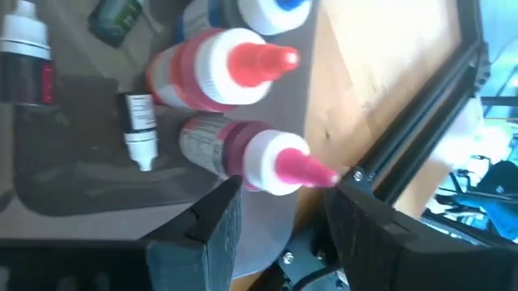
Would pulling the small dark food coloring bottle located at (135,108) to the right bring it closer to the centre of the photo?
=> Yes.
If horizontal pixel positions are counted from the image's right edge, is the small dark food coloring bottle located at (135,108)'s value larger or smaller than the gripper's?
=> Larger.
